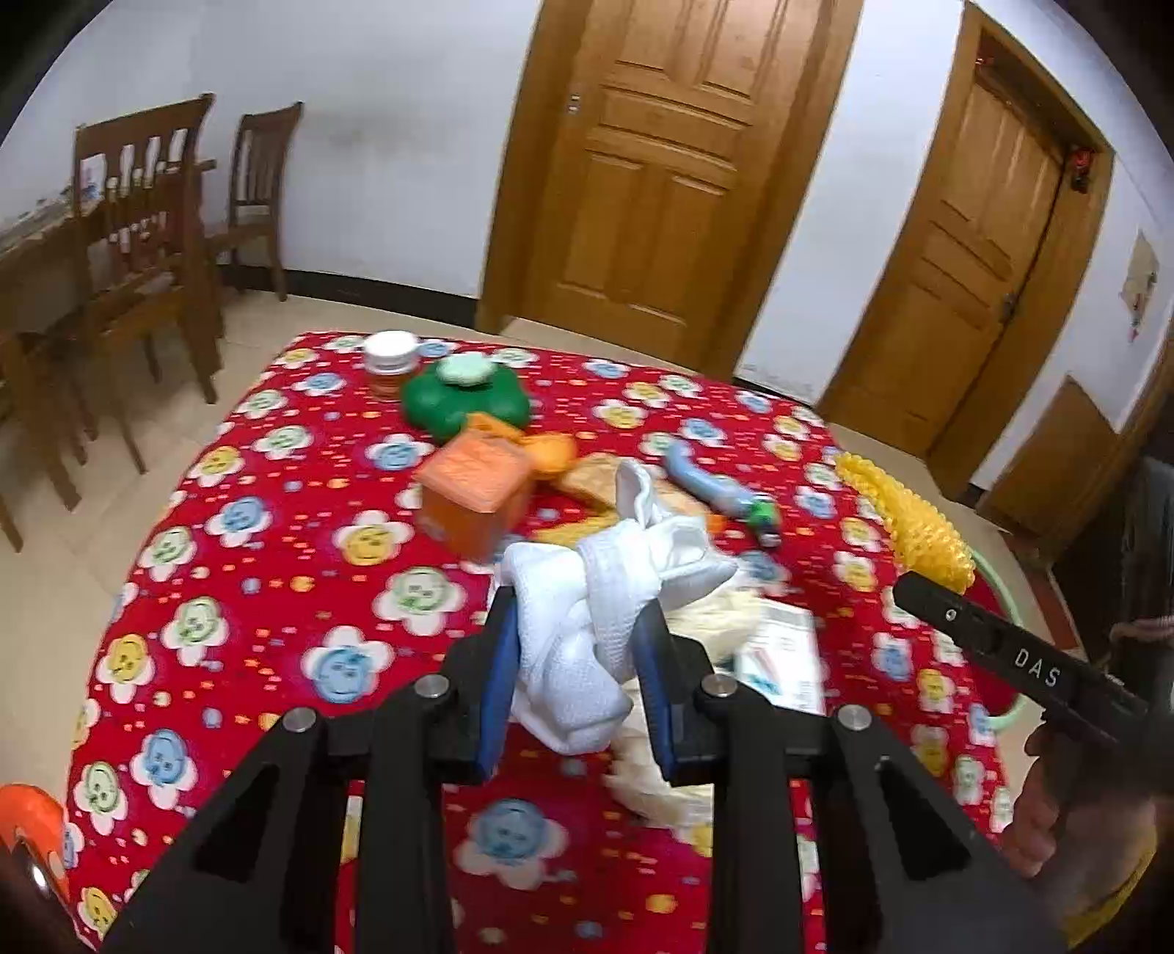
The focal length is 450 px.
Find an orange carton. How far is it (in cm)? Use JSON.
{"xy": [474, 496], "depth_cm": 20.7}
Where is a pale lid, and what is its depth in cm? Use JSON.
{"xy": [466, 367], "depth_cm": 30.2}
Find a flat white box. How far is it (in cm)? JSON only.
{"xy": [782, 657], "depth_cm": 19.8}
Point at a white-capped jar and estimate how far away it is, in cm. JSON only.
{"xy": [391, 360], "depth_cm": 29.4}
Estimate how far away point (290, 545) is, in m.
0.206
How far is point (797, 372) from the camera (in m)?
1.494
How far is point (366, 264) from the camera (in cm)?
152.1
